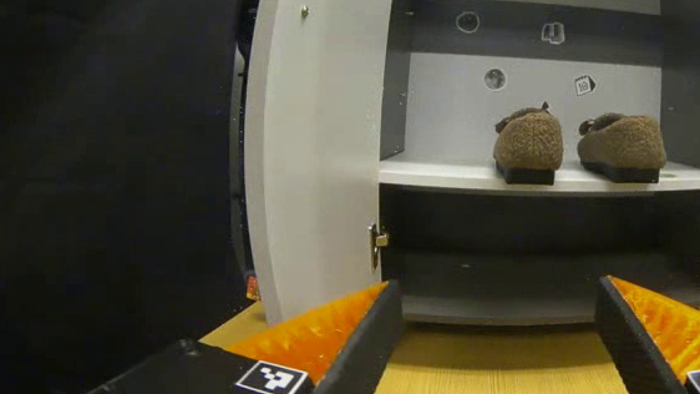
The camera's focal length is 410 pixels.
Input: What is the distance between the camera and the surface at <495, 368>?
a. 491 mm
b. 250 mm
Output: a
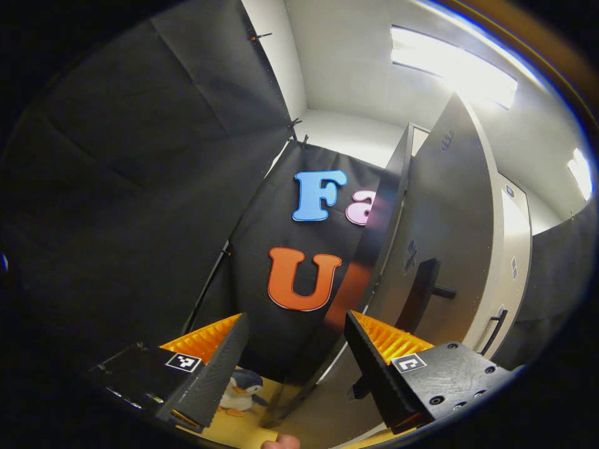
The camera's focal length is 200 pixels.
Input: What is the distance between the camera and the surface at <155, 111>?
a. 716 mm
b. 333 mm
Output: b
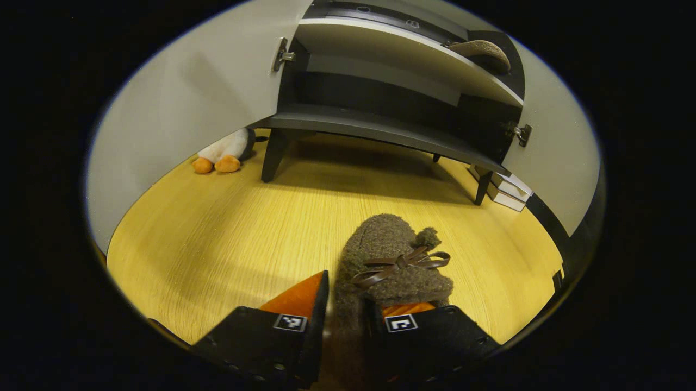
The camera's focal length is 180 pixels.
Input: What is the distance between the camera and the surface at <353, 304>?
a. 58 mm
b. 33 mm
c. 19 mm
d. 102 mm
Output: d
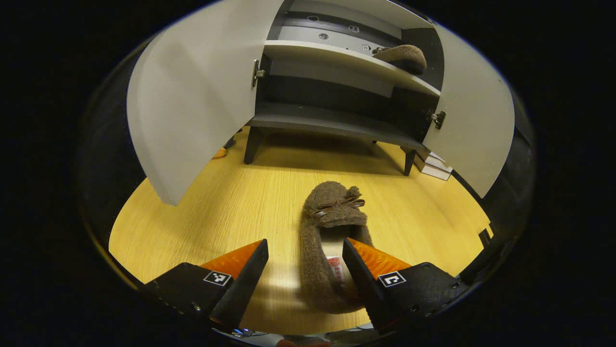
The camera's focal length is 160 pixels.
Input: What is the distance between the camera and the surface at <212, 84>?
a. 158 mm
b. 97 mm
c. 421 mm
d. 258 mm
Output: b
